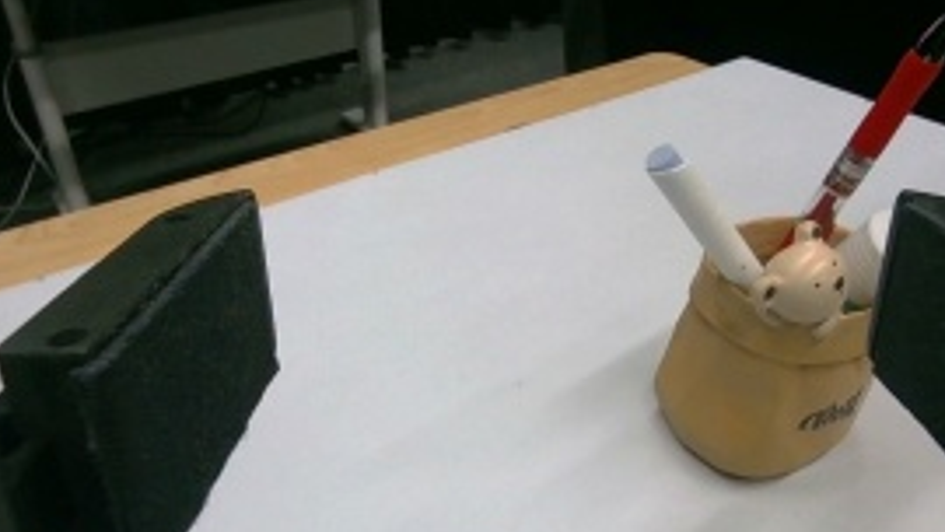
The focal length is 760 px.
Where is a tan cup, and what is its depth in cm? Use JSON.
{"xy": [761, 390], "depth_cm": 27.2}
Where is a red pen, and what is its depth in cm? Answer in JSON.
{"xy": [918, 71], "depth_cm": 24.2}
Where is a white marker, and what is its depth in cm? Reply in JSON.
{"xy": [680, 183], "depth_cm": 24.3}
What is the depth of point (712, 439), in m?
0.288
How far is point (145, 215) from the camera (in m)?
0.484
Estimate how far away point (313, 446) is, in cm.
30.6
